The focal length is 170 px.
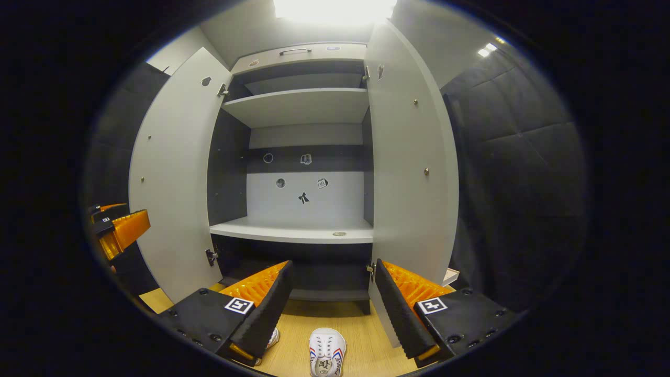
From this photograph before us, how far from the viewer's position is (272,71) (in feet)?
1.375

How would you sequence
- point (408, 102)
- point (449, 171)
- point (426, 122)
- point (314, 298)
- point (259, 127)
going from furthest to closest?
point (259, 127) > point (314, 298) > point (408, 102) > point (426, 122) > point (449, 171)

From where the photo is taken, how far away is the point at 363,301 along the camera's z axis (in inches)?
15.32

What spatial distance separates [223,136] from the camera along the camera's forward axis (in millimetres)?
447

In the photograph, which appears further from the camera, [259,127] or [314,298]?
[259,127]

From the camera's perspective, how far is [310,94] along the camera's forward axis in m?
0.418

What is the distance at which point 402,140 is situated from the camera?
0.227m

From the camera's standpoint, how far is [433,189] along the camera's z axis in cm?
15.7

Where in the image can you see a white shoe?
(326, 352)

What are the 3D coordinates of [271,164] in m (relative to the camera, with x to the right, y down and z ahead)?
(-0.268, -0.129, 0.650)

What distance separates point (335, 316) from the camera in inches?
14.38

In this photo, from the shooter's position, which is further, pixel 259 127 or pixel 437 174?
pixel 259 127

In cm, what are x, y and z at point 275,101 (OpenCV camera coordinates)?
(-19.8, -33.2, 44.3)

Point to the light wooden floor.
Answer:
[361,330]

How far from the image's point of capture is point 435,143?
0.146 metres

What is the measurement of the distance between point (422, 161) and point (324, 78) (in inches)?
22.78

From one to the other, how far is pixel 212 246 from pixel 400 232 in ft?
1.631

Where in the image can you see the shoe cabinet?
(300,107)

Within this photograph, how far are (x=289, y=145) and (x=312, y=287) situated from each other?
1.945 ft

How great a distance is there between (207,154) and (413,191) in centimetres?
52.3
